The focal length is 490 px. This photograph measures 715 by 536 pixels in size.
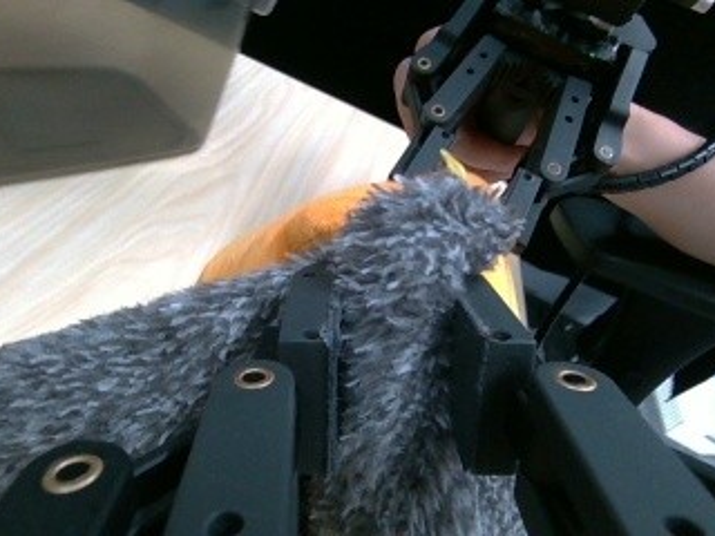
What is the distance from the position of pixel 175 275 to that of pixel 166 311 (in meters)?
0.18

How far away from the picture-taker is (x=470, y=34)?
0.655ft

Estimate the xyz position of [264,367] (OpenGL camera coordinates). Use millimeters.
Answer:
(-14, -15, -72)

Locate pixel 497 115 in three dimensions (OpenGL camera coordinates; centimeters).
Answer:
(6.4, 7.1, -22.5)

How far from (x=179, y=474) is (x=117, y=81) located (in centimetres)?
25.7

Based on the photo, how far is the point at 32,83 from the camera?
8.98 inches

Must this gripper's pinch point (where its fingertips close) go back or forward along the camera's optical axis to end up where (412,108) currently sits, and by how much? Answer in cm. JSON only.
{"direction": "forward", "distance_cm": 6.9}

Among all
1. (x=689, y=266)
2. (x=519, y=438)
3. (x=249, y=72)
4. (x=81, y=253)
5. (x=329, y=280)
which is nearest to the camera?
(x=519, y=438)

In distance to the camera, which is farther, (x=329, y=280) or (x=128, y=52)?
(x=128, y=52)

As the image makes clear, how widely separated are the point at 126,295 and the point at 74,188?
87mm

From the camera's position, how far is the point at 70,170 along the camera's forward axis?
11.11 inches

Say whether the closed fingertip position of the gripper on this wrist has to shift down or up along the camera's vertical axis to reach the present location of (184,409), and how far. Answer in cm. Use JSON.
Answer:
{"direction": "down", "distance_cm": 1.9}

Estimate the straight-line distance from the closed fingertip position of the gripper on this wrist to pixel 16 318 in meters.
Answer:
0.18

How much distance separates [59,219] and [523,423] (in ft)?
0.87

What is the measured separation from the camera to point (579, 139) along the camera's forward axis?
0.19m

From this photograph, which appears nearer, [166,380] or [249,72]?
[166,380]

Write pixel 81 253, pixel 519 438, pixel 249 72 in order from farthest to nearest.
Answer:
pixel 249 72
pixel 81 253
pixel 519 438

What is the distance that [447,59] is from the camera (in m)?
0.19

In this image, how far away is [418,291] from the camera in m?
0.09

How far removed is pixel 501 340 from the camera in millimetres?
77

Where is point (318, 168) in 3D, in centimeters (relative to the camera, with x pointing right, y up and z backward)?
(-3.2, 8.2, -39.8)

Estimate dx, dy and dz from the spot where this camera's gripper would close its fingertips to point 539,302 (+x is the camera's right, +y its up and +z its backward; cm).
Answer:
(60.4, -10.9, -153.3)

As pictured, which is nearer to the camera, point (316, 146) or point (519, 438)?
point (519, 438)

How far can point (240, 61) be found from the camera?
19.25 inches

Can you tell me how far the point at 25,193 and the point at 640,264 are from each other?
423 millimetres

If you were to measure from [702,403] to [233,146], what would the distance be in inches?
63.23

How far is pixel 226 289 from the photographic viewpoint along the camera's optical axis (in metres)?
0.10
